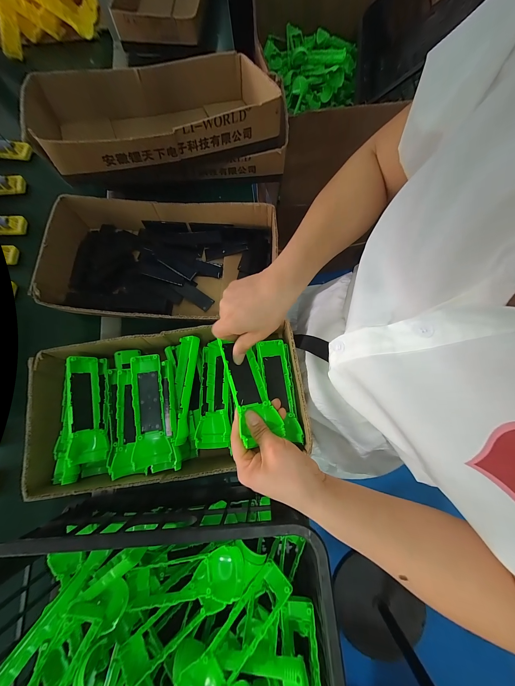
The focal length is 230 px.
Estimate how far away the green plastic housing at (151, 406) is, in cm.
36.5
